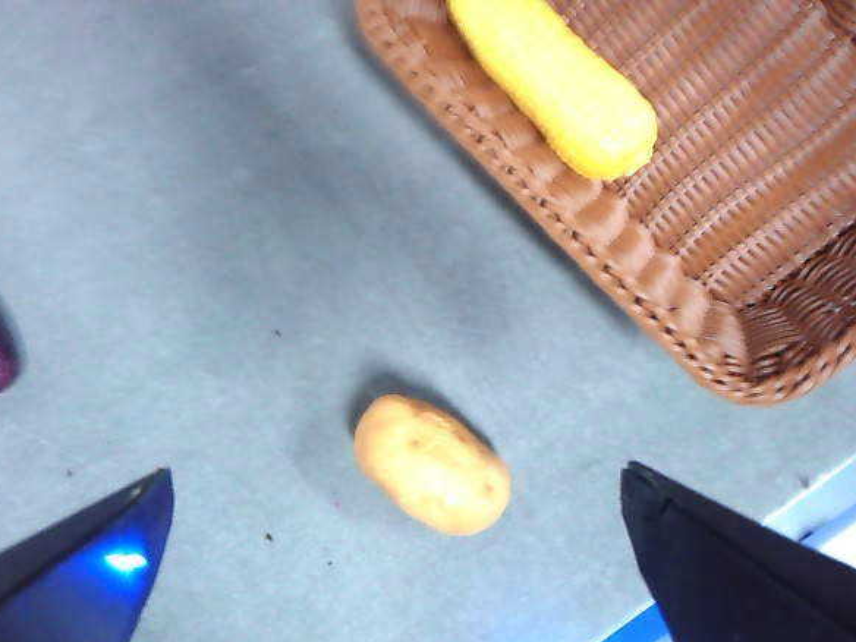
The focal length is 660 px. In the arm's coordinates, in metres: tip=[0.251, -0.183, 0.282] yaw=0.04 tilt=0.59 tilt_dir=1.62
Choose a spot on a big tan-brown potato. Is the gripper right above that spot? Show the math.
Big tan-brown potato: pixel (415, 450)
Spot straight below the gripper: (403, 502)
Error right in the image ≈ 0.007 m
Error up in the image ≈ 0.026 m
Image right, in the arm's axes = (cos(yaw), sin(yaw)) = (cos(0.04), sin(0.04)) = (0.999, 0.040)
Image up, in the arm's axes = (-sin(yaw), cos(yaw)) = (-0.040, 0.999)
Move = error right * image right + error up * image up = 0.007 * (0.999, 0.040) + 0.026 * (-0.040, 0.999) = (0.006, 0.026) m
New position = tip + move = (0.251, -0.183) + (0.006, 0.026) = (0.257, -0.157) m
Length of the move = sqrt(0.006^2 + 0.026^2) = 0.027 m
Lined up (within 0.02 m)? 0.027 >= 0.02, so no
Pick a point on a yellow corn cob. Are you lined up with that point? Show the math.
Yellow corn cob: pixel (591, 113)
Spot straight below the gripper: (403, 502)
Error right in the image ≈ 0.091 m
Error up in the image ≈ 0.180 m
Image right, in the arm's axes = (cos(yaw), sin(yaw)) = (cos(0.04), sin(0.04)) = (0.999, 0.040)
Image up, in the arm's axes = (-sin(yaw), cos(yaw)) = (-0.040, 0.999)
Move = error right * image right + error up * image up = 0.091 * (0.999, 0.040) + 0.180 * (-0.040, 0.999) = (0.084, 0.183) m
New position = tip + move = (0.251, -0.183) + (0.084, 0.183) = (0.335, 0.000) m
Length of the move = sqrt(0.084^2 + 0.183^2) = 0.201 m
Lined up (within 0.02 m)? 0.201 >= 0.02, so no
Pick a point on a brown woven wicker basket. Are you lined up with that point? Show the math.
Brown woven wicker basket: pixel (721, 245)
Spot straight below the gripper: (403, 502)
Error right in the image ≈ 0.180 m
Error up in the image ≈ 0.141 m
Image right, in the arm's axes = (cos(yaw), sin(yaw)) = (cos(0.04), sin(0.04)) = (0.999, 0.040)
Image up, in the arm's axes = (-sin(yaw), cos(yaw)) = (-0.040, 0.999)
Move = error right * image right + error up * image up = 0.180 * (0.999, 0.040) + 0.141 * (-0.040, 0.999) = (0.174, 0.148) m
New position = tip + move = (0.251, -0.183) + (0.174, 0.148) = (0.425, -0.035) m
Length of the move = sqrt(0.174^2 + 0.148^2) = 0.228 m
Lined up (within 0.02 m)? 0.228 >= 0.02, so no
